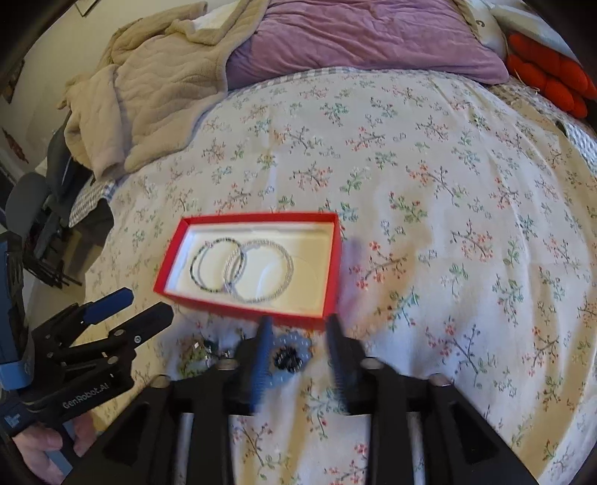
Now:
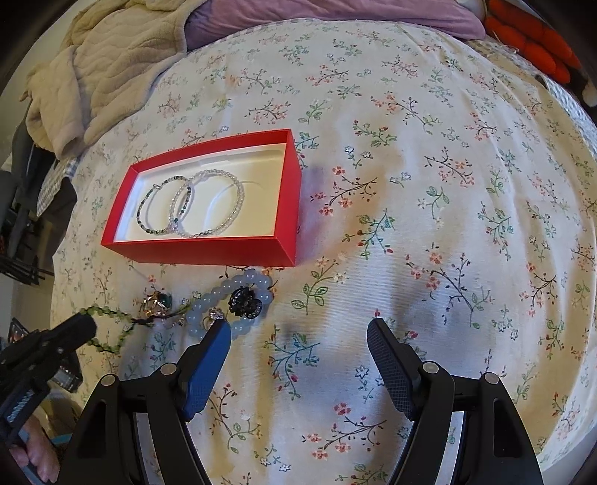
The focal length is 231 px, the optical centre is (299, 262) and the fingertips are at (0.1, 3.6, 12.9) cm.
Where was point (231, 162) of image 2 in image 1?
[281, 235]
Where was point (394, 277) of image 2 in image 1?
[414, 346]
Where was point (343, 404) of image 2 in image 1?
[361, 445]
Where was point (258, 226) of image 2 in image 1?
[306, 299]
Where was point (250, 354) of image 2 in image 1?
[288, 401]
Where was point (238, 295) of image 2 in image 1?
[283, 355]
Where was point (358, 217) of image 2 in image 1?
[388, 293]
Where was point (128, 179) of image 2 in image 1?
[180, 231]
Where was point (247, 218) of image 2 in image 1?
[296, 290]
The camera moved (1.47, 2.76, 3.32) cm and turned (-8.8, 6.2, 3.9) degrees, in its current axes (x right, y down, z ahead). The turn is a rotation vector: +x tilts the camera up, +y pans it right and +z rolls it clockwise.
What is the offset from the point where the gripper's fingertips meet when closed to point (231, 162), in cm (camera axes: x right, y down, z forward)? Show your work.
In image 1: (281, 235)
Lens distortion: too large to triangulate
Depth ≈ 17.5 cm
Right of the camera ≈ -5.7 cm
Down from the camera ≈ -8.4 cm
From the fingertips = (right, down, depth) - fingertips = (-5.7, -8.4, 17.5) - (0.1, 3.6, 12.9) = (-5.8, -12.0, 4.6) cm
Would the fingertips close on that exact spot? no
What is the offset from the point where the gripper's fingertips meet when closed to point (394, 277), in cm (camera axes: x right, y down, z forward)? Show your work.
In image 1: (414, 346)
Lens distortion: too large to triangulate
Depth ≈ 15.9 cm
Right of the camera ≈ 7.0 cm
Down from the camera ≈ 1.1 cm
From the fingertips = (right, down, depth) - fingertips = (7.0, 1.1, 15.9) - (0.1, 3.6, 12.9) = (6.9, -2.5, 3.0) cm
Would the fingertips close on that exact spot? no
